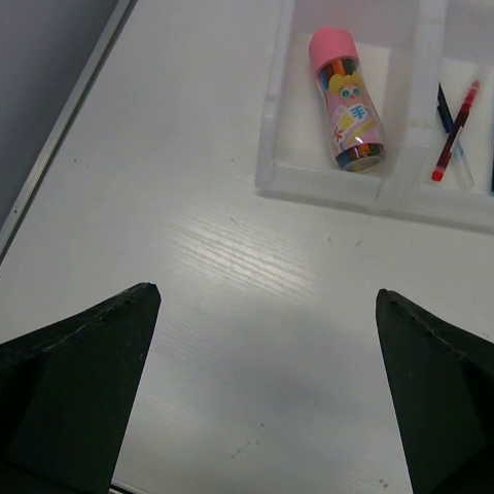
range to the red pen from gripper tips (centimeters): 27.9
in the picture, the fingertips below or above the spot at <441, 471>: above
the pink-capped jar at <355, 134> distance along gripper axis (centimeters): 20.6
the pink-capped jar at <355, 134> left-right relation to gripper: right
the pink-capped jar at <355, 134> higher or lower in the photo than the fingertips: higher
